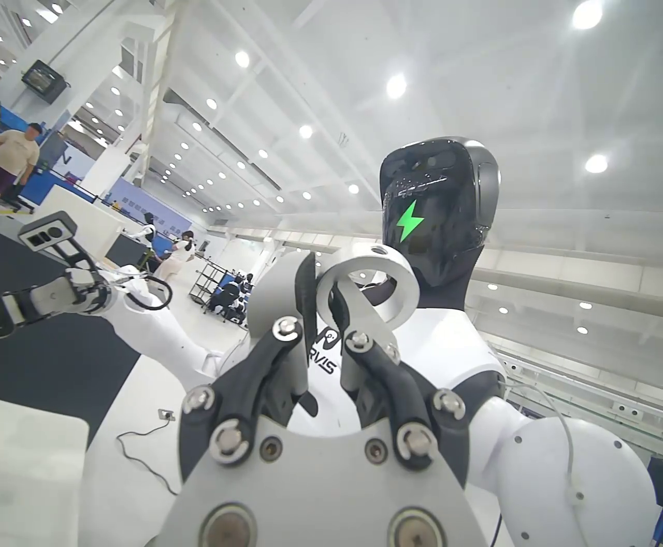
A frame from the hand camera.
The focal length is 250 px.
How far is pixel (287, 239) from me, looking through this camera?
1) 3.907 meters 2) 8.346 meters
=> 2
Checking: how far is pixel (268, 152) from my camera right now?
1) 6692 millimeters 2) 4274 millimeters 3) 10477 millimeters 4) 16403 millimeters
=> 1
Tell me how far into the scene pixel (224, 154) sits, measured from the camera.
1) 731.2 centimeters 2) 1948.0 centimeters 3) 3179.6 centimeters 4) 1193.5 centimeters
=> 1
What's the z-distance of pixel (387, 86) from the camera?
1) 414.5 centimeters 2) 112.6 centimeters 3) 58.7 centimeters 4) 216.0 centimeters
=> 1
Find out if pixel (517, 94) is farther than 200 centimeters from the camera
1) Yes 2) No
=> 1
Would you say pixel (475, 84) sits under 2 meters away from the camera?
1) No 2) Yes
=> 1
